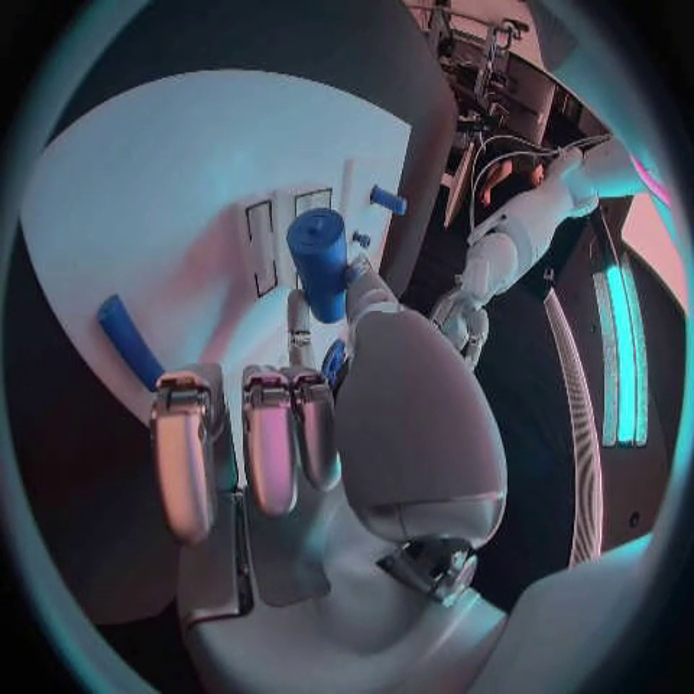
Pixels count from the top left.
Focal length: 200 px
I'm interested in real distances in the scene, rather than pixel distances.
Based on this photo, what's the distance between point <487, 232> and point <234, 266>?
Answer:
42.6 cm
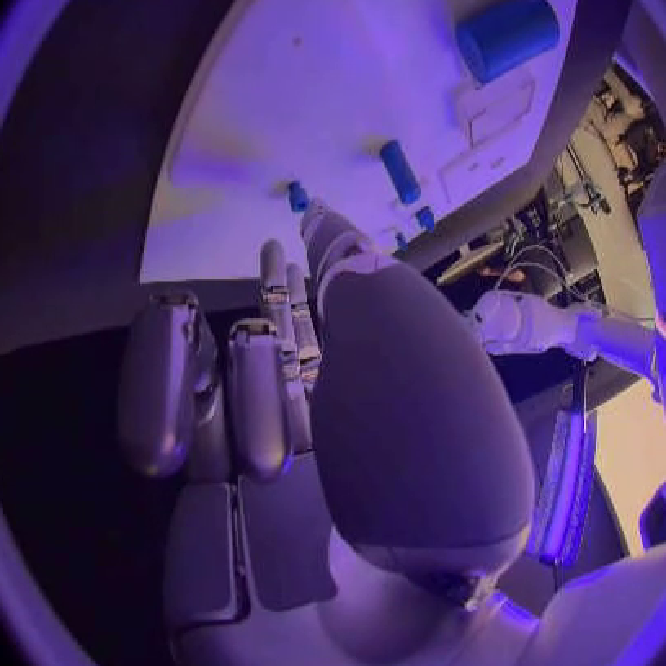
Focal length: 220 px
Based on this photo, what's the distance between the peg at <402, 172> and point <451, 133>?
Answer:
8.3 cm
